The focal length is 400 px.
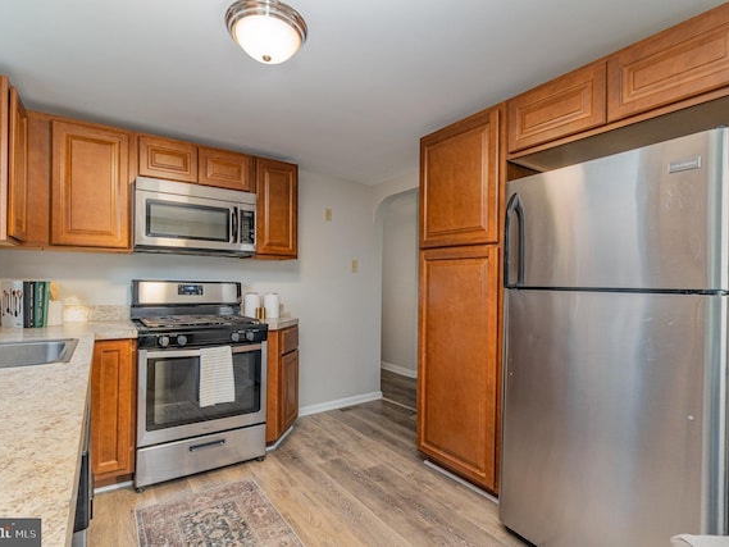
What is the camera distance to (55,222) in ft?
7.53

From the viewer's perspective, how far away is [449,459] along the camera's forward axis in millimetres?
2385

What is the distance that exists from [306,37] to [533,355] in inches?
65.6

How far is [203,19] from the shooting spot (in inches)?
60.7

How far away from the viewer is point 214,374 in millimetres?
2449

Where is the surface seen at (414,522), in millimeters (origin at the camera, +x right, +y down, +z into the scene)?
(252, 1254, 2009)

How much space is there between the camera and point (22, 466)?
640mm

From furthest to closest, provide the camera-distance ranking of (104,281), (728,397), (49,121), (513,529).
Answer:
(104,281), (49,121), (513,529), (728,397)

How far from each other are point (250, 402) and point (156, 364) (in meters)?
0.65

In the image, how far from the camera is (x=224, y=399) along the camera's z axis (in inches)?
97.6

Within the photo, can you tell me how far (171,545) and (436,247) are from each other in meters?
2.05

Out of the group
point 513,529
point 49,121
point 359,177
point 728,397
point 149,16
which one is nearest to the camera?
point 728,397

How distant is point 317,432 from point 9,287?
223 centimetres

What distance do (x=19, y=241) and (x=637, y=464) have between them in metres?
3.07

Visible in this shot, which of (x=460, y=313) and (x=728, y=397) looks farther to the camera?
(x=460, y=313)

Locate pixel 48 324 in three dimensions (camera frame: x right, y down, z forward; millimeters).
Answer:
(-1897, 307, 2377)

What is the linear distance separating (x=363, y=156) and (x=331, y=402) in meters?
2.24

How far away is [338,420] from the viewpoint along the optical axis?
135 inches

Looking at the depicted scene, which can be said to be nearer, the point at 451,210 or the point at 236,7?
the point at 236,7

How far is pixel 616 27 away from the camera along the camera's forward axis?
159 centimetres

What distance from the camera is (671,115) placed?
1.58 metres

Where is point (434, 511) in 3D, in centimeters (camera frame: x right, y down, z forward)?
(37, 125, 209)

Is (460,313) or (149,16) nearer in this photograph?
(149,16)
